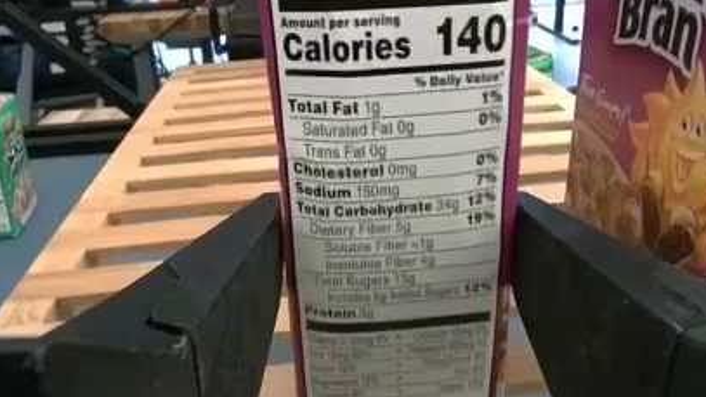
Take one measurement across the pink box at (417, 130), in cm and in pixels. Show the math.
Actual size ≈ 3.8 cm
Opposite edges: (276, 130), (521, 130)
Size in the image = 521 - 276 = 245 px
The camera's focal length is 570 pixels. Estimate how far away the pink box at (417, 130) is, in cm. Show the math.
Distance from the camera = focal length · actual size / size in the image = 570 · 3.8 / 245 = 8.8 cm
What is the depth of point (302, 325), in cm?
10.1
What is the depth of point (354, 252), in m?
0.10
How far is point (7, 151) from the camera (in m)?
0.53
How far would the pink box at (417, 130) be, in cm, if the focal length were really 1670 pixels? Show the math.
Distance from the camera = focal length · actual size / size in the image = 1670 · 3.8 / 245 = 25.9 cm
